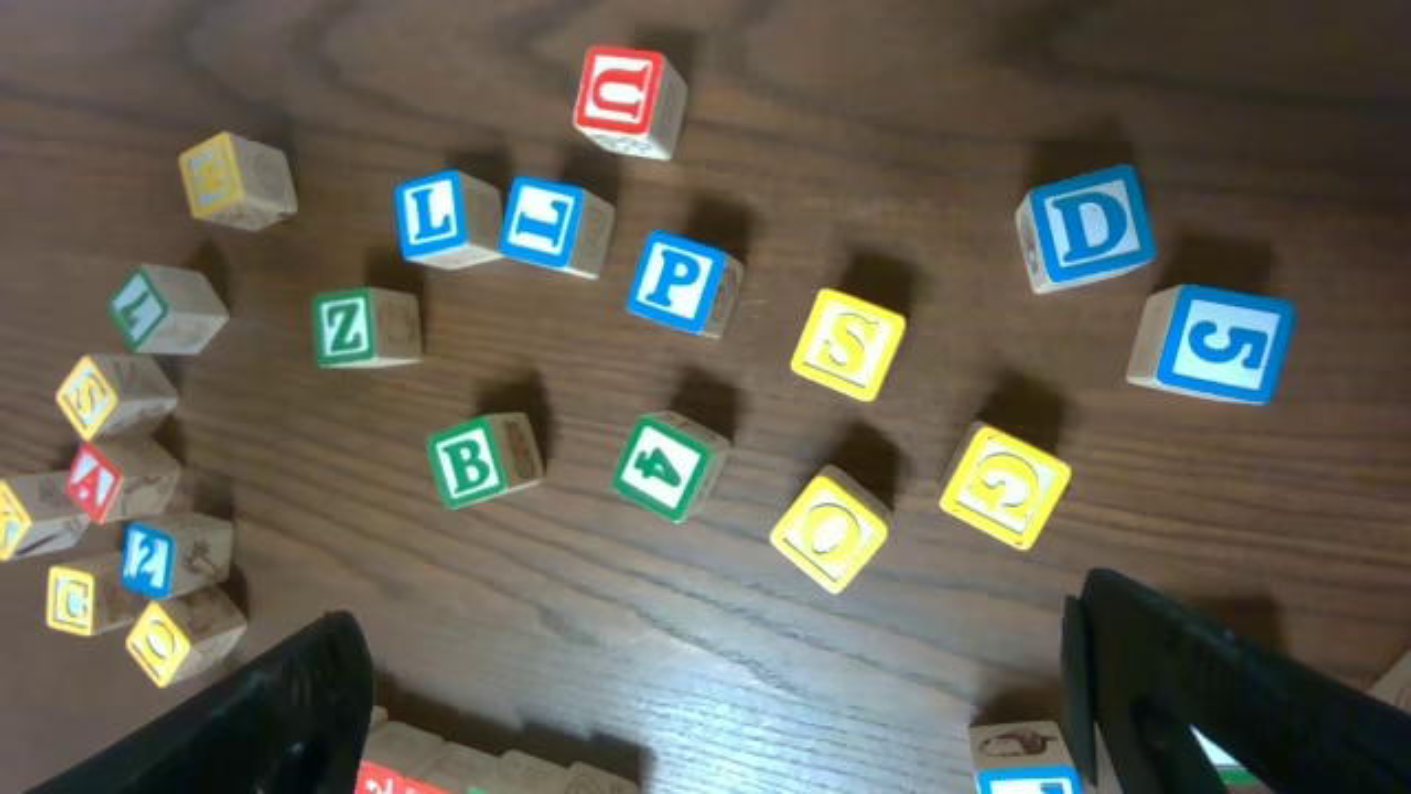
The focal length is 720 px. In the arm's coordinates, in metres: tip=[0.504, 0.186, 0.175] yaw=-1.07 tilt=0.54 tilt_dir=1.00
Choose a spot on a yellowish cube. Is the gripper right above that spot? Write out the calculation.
Yellowish cube: pixel (830, 530)
Spot straight below the gripper: (823, 519)
Gap right in the picture ≈ 0.003 m
Gap up in the picture ≈ -0.004 m
Picture right, in the arm's axes = (cos(yaw), sin(yaw)) = (cos(-1.07), sin(-1.07)) = (0.480, -0.877)
Picture up, in the arm's axes = (-sin(yaw), cos(yaw)) = (0.877, 0.480)
Move = gap right · picture right + gap up · picture up = 0.003 · (0.480, -0.877) + (-0.004) · (0.877, 0.480) = (-0.002, -0.005) m
Target = tip + move = (0.504, 0.186) + (-0.002, -0.005) = (0.502, 0.181) m
Length of the move = √((-0.002)² + (-0.005)²) = 0.005 m
Lined up (within 0.02 m)? 0.005 < 0.02, so yes
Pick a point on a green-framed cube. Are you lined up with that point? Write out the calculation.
Green-framed cube: pixel (677, 451)
Spot straight below the gripper: (823, 519)
Gap right in the picture ≈ -0.050 m
Gap up in the picture ≈ 0.022 m
Picture right, in the arm's axes = (cos(yaw), sin(yaw)) = (cos(-1.07), sin(-1.07)) = (0.480, -0.877)
Picture up, in the arm's axes = (-sin(yaw), cos(yaw)) = (0.877, 0.480)
Move = gap right · picture right + gap up · picture up = -0.050 · (0.480, -0.877) + 0.022 · (0.877, 0.480) = (-0.005, 0.054) m
Target = tip + move = (0.504, 0.186) + (-0.005, 0.054) = (0.499, 0.240) m
Length of the move = √((-0.005)² + 0.054²) = 0.054 m
Lined up (within 0.02 m)? 0.054 ≥ 0.02, so no
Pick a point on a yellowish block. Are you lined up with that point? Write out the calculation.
Yellowish block: pixel (188, 629)
Spot straight below the gripper: (823, 519)
Gap right in the picture ≈ -0.285 m
Gap up in the picture ≈ -0.064 m
Picture right, in the arm's axes = (cos(yaw), sin(yaw)) = (cos(-1.07), sin(-1.07)) = (0.480, -0.877)
Picture up, in the arm's axes = (-sin(yaw), cos(yaw)) = (0.877, 0.480)
Move = gap right · picture right + gap up · picture up = -0.285 · (0.480, -0.877) + (-0.064) · (0.877, 0.480) = (-0.193, 0.219) m
Target = tip + move = (0.504, 0.186) + (-0.193, 0.219) = (0.311, 0.405) m
Length of the move = √((-0.193)² + 0.219²) = 0.292 m
Lined up (within 0.02 m)? 0.292 ≥ 0.02, so no
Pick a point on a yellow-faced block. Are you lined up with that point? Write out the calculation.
Yellow-faced block: pixel (1006, 484)
Spot straight below the gripper: (823, 519)
Gap right in the picture ≈ 0.056 m
Gap up in the picture ≈ 0.014 m
Picture right, in the arm's axes = (cos(yaw), sin(yaw)) = (cos(-1.07), sin(-1.07)) = (0.480, -0.877)
Picture up, in the arm's axes = (-sin(yaw), cos(yaw)) = (0.877, 0.480)
Move = gap right · picture right + gap up · picture up = 0.056 · (0.480, -0.877) + 0.014 · (0.877, 0.480) = (0.039, -0.042) m
Target = tip + move = (0.504, 0.186) + (0.039, -0.042) = (0.543, 0.144) m
Length of the move = √(0.039² + (-0.042)²) = 0.057 m
Lined up (within 0.02 m)? 0.057 ≥ 0.02, so no
